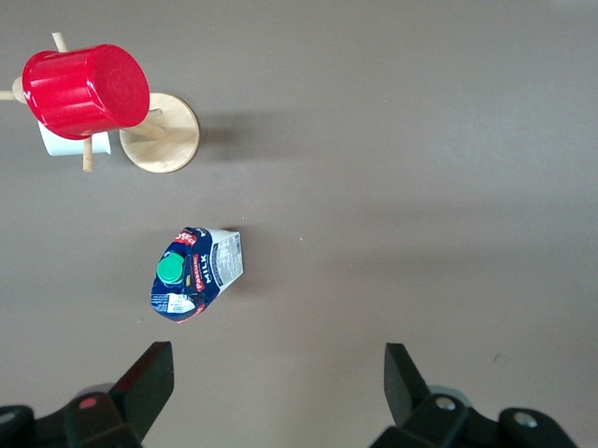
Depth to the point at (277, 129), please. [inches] About 22.9 inches
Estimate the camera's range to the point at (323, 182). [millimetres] About 594 millimetres
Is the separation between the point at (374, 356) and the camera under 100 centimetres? Yes
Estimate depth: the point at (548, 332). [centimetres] About 62.8 centimetres
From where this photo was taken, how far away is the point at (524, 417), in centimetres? About 9.7 centimetres
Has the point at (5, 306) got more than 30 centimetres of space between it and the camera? Yes
